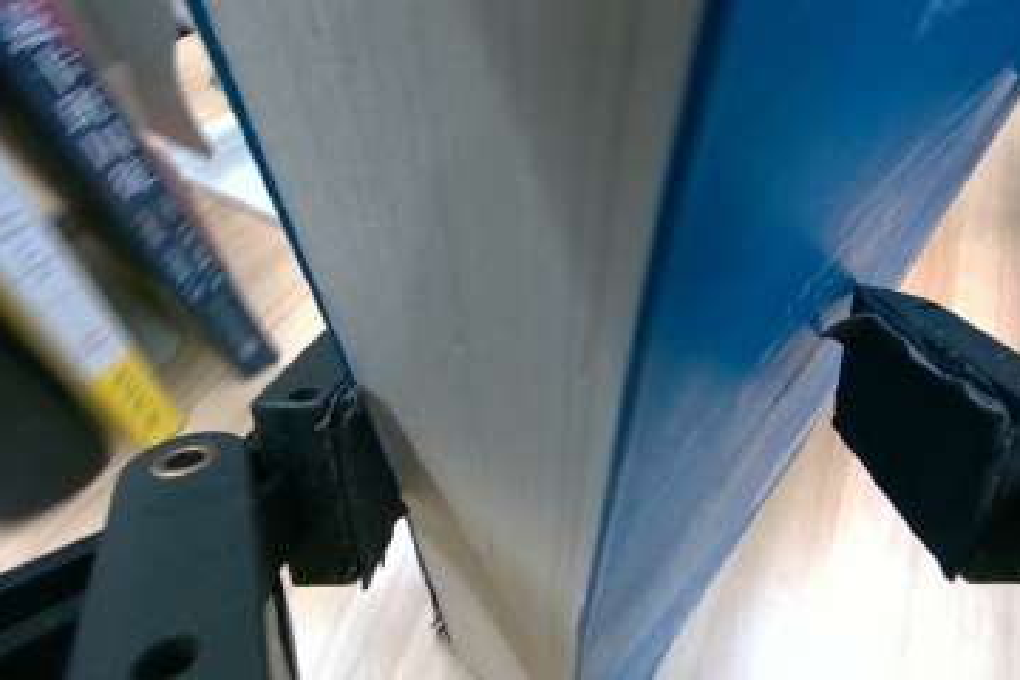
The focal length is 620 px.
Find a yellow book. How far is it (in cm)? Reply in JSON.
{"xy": [49, 304], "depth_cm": 16.1}
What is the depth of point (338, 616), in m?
0.174
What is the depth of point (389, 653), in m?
0.168
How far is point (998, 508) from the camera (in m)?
0.066
